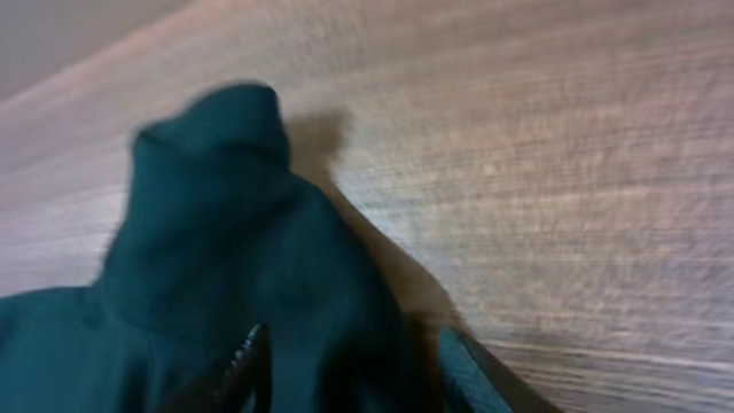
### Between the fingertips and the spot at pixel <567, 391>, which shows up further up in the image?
the fingertips

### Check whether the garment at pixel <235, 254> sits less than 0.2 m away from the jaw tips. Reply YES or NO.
YES

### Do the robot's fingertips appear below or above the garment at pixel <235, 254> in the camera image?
below

